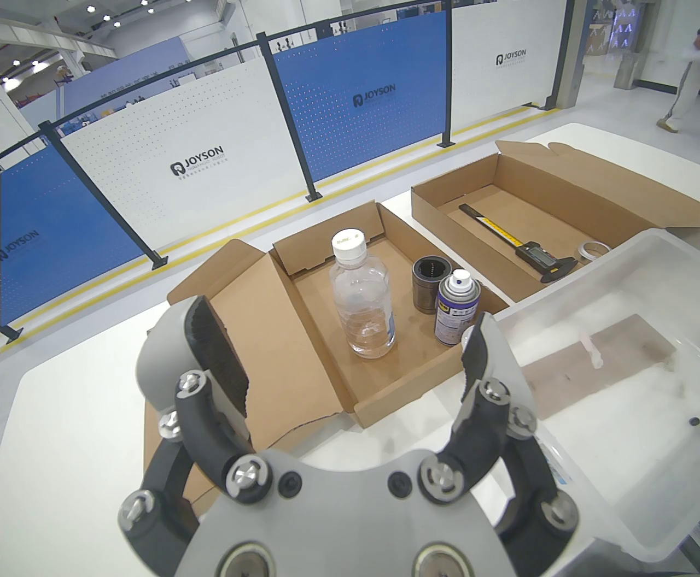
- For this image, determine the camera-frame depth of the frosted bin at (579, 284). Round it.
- 1 foot
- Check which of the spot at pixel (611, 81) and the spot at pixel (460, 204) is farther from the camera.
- the spot at pixel (611, 81)
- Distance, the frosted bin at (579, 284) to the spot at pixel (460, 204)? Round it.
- 1 foot
